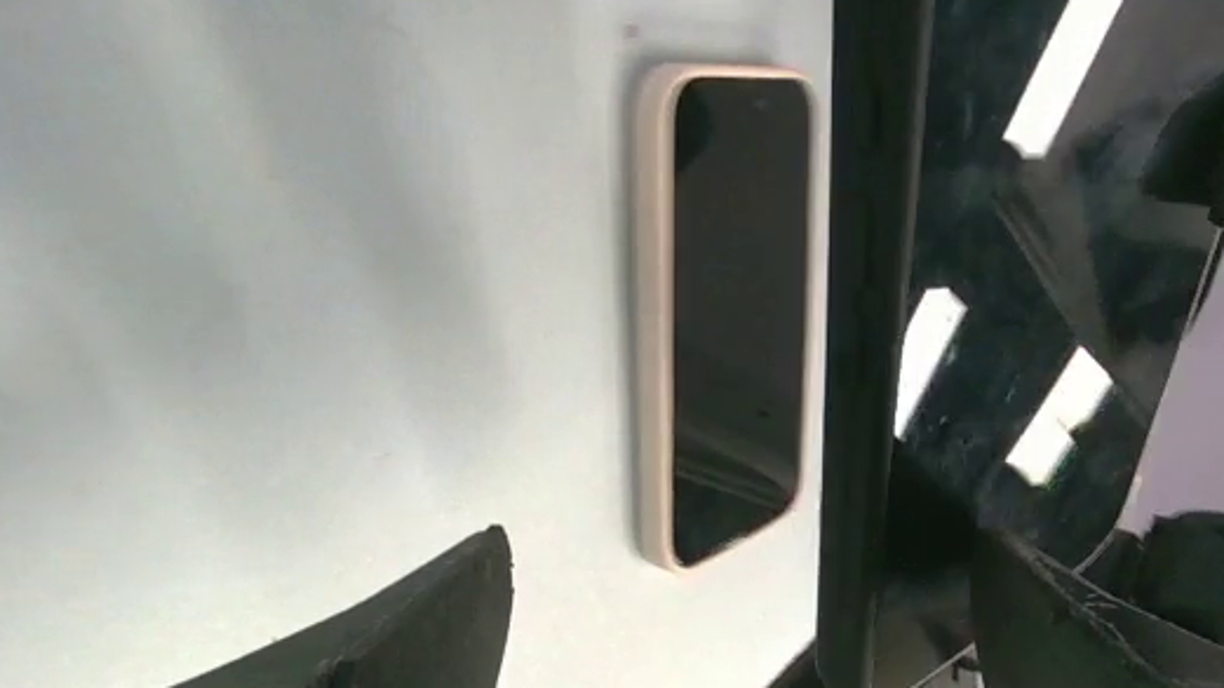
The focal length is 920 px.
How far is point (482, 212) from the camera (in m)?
0.211
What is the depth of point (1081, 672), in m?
0.098
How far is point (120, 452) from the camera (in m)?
0.162
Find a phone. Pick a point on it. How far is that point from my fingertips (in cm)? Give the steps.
Where the fingertips would meet: pixel (734, 550), depth ~ 14.9 cm
Phone: pixel (724, 130), depth ~ 25.7 cm
Ahead = object depth - fingertip depth = 25.7 - 14.9 = 10.8 cm
Right of the fingertips ~ -0.4 cm
Down from the fingertips ~ -10.5 cm
Total distance = sqrt(ahead**2 + right**2 + down**2) = sqrt(10.8**2 + (-0.4)**2 + (-10.5)**2) = 15.1 cm
